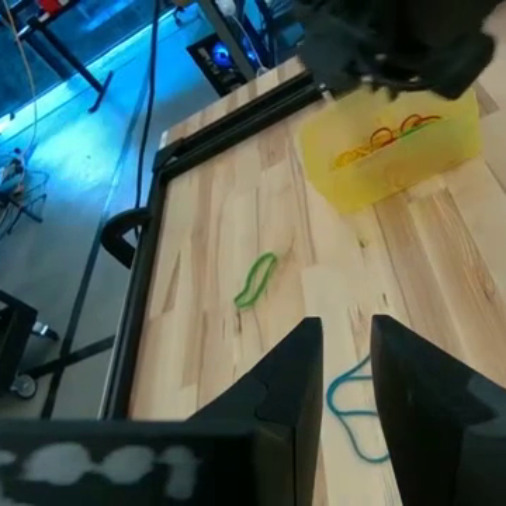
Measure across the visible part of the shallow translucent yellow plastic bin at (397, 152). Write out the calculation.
Real size ~ 19.2 cm
Opposite edges: (306, 174), (476, 98)
Size in pixels = sqrt((476 - 306)**2 + (174 - 98)**2) = 186 px
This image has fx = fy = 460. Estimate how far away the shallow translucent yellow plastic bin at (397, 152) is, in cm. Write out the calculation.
Distance = focal length * real size / size in pixels = 460 * 19.2 / 186 = 47.5 cm
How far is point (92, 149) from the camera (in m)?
3.626
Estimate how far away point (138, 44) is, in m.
4.502
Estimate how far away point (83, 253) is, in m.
2.634
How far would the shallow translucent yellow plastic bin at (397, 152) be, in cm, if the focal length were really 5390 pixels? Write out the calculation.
Distance = focal length * real size / size in pixels = 5390 * 19.2 / 186 = 556.4 cm
